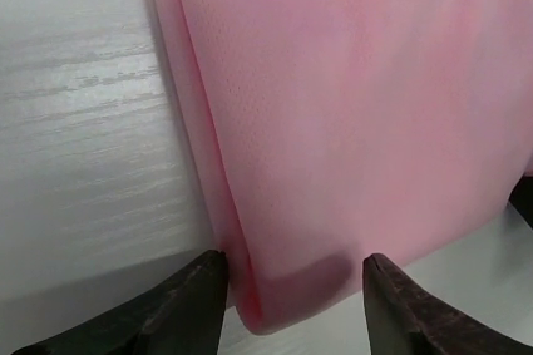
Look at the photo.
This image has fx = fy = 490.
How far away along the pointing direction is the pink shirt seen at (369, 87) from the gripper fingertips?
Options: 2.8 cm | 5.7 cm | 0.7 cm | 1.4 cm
5.7 cm
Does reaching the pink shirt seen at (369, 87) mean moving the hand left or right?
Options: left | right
right
